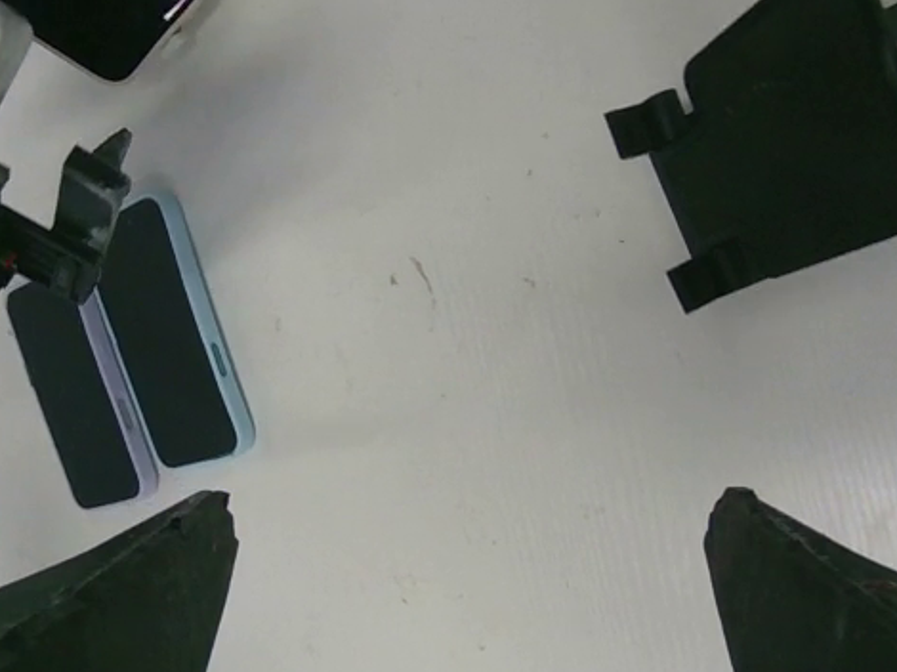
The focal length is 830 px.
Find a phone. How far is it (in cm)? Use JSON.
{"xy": [149, 291], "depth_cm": 45.8}
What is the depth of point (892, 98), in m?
0.19
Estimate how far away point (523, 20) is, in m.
0.34
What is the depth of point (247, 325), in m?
0.45
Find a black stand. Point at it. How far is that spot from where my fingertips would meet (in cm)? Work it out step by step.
Where the fingertips would meet: pixel (473, 503), depth ≈ 14.9 cm
Black stand: pixel (846, 128), depth ≈ 20.4 cm
Ahead = object depth - fingertip depth = 20.4 - 14.9 = 5.5 cm
Right of the fingertips ≈ 9.3 cm
Down from the fingertips ≈ -8.6 cm
Total distance = √(ahead² + right² + down²) = √(5.5² + 9.3² + (-8.6)²) = 13.8 cm
